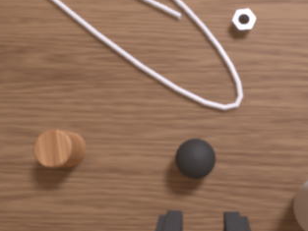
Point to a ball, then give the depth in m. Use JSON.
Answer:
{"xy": [195, 158], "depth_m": 0.216}

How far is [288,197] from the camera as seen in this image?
23.2cm

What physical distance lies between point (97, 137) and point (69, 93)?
5.2cm

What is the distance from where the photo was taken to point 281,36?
0.835 feet

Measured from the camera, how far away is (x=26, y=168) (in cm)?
27.7

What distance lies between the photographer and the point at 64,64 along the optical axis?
287mm

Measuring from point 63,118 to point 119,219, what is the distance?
0.362 ft

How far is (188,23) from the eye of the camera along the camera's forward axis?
272 millimetres

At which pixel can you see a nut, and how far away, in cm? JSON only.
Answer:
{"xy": [245, 16], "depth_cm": 25.8}

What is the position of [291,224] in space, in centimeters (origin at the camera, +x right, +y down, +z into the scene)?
(12.5, 9.9, 22.8)

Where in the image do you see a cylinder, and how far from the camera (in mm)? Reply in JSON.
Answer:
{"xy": [59, 148], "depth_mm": 240}

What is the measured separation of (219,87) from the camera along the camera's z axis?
25.8cm

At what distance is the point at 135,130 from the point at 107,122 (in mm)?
28

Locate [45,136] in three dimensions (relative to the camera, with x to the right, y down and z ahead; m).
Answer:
(-0.088, 0.017, 0.244)

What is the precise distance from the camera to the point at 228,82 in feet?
0.842

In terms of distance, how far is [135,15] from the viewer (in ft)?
0.927
